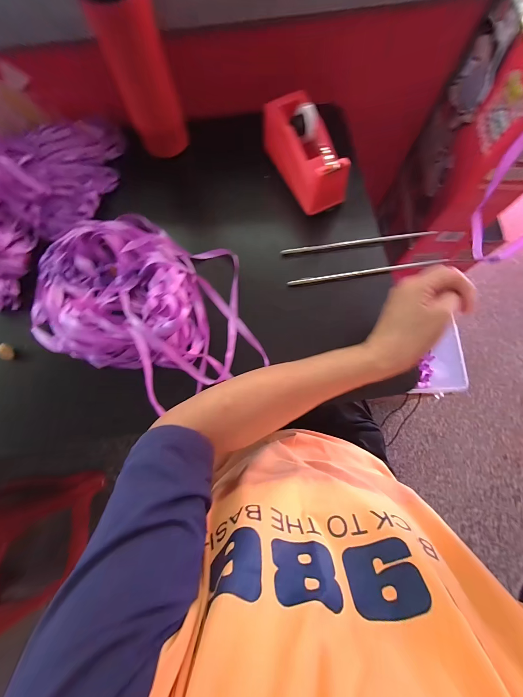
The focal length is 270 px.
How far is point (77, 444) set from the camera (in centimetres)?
112.5

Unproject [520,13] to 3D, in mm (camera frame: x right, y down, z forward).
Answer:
(328, -424, 340)

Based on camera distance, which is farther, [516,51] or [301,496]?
[516,51]

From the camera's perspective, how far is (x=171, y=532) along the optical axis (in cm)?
18.4

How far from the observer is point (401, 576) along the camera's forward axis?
202 millimetres

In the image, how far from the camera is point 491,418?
3.559 ft

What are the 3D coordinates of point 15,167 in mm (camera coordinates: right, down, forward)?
(-332, -245, 363)

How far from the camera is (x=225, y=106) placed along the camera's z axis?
44.2cm

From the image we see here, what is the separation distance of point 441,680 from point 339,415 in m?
0.346

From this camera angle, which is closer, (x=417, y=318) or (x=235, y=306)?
(x=417, y=318)

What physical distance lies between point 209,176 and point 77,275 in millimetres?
284

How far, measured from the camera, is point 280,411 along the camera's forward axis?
0.276 m

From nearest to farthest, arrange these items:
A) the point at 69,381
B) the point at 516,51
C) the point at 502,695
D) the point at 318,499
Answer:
1. the point at 502,695
2. the point at 318,499
3. the point at 516,51
4. the point at 69,381

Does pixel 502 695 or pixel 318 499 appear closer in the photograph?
pixel 502 695

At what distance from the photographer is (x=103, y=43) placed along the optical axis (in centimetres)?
30.8

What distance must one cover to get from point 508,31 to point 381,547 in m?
0.641

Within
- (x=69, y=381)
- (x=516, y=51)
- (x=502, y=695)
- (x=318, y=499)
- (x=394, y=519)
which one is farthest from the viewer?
(x=69, y=381)

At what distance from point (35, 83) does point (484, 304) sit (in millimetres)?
1609

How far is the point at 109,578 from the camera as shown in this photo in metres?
0.161

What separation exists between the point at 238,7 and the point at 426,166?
1.337 ft

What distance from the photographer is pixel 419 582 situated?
0.194 m

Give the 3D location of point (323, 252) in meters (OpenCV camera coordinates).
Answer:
(0.087, -0.136, 0.379)

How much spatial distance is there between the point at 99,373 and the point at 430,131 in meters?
1.336
